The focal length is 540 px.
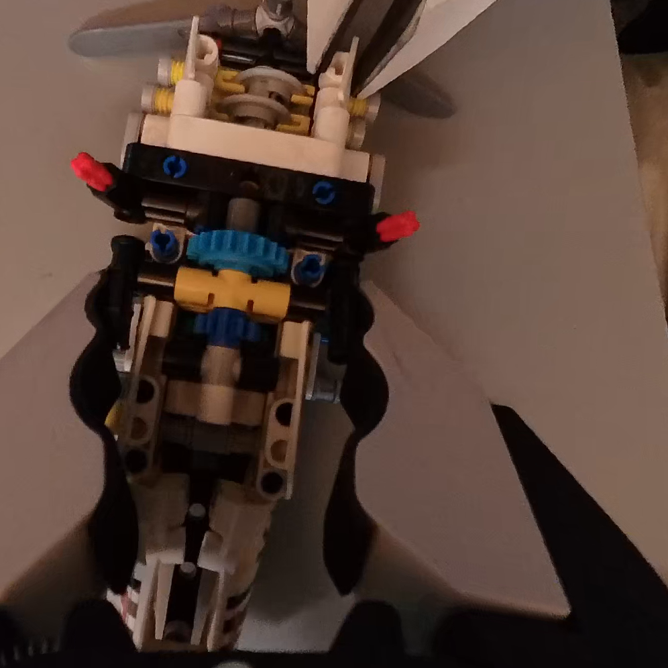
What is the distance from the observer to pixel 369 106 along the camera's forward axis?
0.455 ft

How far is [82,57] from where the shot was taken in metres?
0.157

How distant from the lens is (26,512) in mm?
65

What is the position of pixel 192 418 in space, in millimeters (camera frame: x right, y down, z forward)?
(-32, 19, 116)

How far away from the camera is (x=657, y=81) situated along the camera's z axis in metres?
0.316

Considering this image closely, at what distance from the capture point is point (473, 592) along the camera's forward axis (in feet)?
0.220

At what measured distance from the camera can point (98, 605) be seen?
0.057 m

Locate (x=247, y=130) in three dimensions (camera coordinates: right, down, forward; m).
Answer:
(-0.020, -0.044, 0.113)

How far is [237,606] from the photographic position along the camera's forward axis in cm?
11.7

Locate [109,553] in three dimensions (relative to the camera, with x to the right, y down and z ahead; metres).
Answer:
(-0.030, 0.029, 0.068)

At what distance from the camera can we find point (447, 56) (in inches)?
7.23

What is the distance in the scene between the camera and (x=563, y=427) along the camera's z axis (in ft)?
0.632
